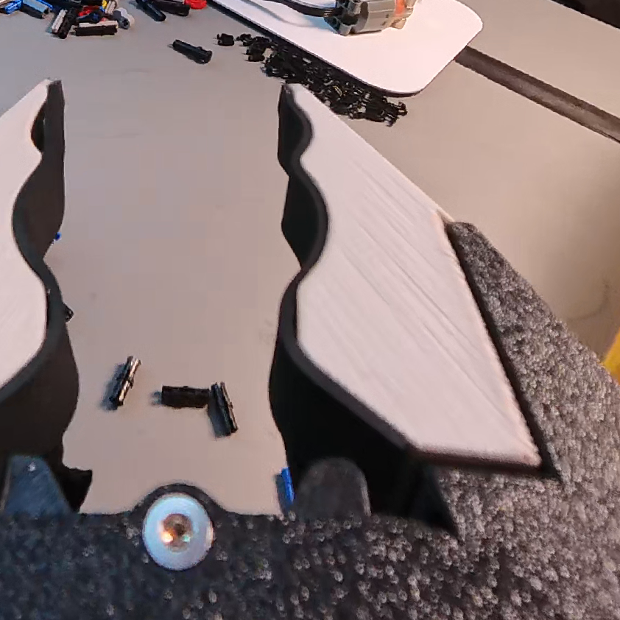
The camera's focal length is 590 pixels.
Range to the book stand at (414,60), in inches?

14.7

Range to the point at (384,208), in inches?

3.9

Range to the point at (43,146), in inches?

4.0

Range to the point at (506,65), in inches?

16.2

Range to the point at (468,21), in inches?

16.8

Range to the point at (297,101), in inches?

4.8

